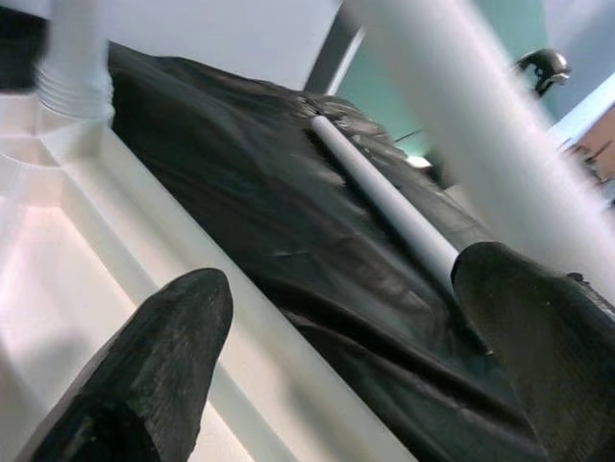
the point at (412, 432) camera range:
252 millimetres
camera-to-point at (421, 422) distance:
262 millimetres
the point at (261, 185) distance from lens:
390 millimetres
